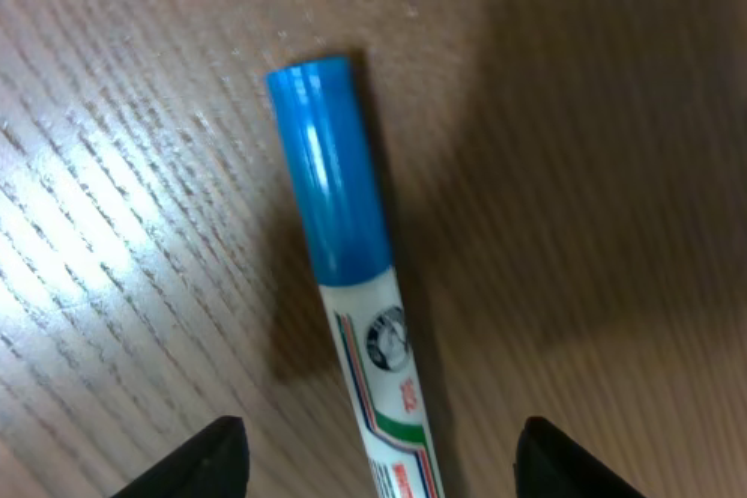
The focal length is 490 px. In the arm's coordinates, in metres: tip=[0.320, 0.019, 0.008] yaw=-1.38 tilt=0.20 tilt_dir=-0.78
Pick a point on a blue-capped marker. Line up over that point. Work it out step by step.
Blue-capped marker: at (311, 88)
Where the gripper would land: (368, 425)
Gap right in the image ~ -0.010 m
Gap up in the image ~ 0.065 m
Image right, in the arm's axes = (cos(yaw), sin(yaw)) = (cos(-1.38), sin(-1.38)) = (0.190, -0.982)
Image up, in the arm's axes = (-sin(yaw), cos(yaw)) = (0.982, 0.190)
Move = gap right * image right + gap up * image up = -0.010 * (0.190, -0.982) + 0.065 * (0.982, 0.190) = (0.062, 0.022) m
Goal = tip + move = (0.320, 0.019) + (0.062, 0.022) = (0.382, 0.041) m
Distance to move = sqrt(0.062**2 + 0.022**2) = 0.066 m
Lined up before the move (within 0.02 m)? 0.066 >= 0.02, so no
